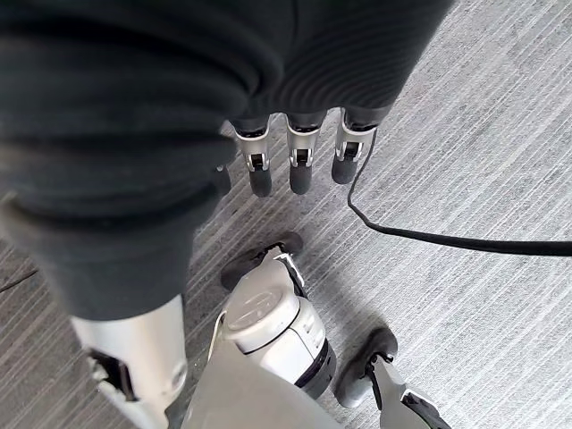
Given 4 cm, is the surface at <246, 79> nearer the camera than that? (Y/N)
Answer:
N.
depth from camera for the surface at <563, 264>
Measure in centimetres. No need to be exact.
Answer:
64 cm.
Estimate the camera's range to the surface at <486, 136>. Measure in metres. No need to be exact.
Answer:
0.59 m.
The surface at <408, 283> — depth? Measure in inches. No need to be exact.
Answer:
25 in.
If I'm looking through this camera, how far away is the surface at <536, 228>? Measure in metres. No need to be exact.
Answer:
0.62 m.
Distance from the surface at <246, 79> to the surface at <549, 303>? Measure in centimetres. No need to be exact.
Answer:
90 cm.
